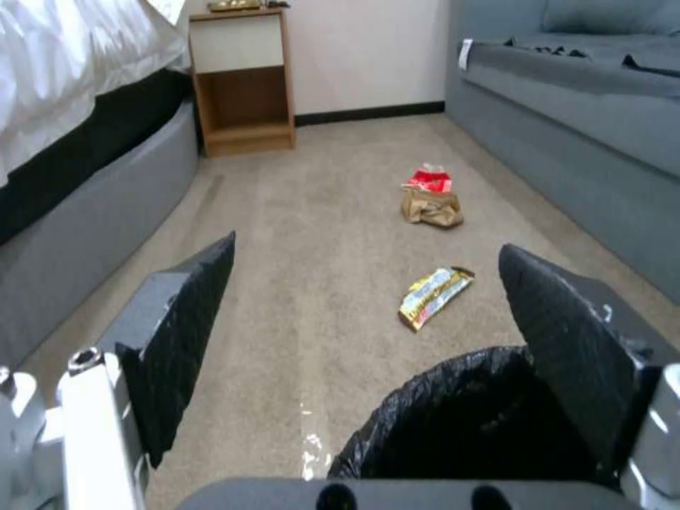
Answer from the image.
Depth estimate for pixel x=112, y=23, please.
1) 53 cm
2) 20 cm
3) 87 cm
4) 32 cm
3
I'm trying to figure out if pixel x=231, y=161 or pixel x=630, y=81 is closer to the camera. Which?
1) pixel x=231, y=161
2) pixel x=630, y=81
2
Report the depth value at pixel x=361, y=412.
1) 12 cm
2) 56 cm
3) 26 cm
2
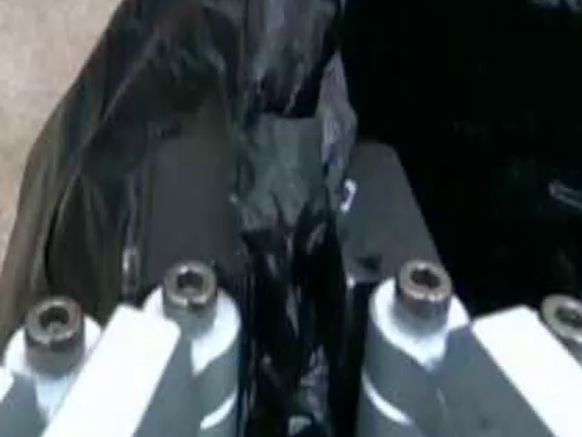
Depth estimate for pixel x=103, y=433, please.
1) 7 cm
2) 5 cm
1
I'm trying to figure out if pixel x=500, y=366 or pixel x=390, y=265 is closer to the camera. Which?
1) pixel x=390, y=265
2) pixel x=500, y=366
2
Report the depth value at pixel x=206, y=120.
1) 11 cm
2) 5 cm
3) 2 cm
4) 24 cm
1
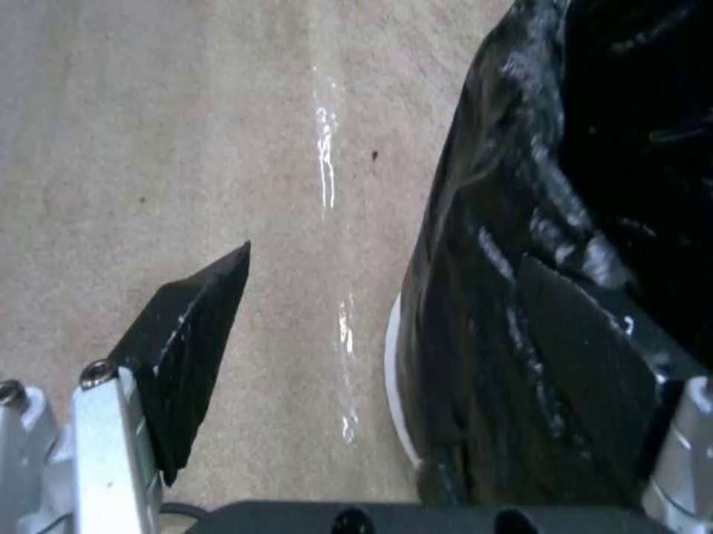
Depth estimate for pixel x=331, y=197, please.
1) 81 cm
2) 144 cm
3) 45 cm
3
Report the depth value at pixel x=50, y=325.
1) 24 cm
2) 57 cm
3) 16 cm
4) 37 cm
4
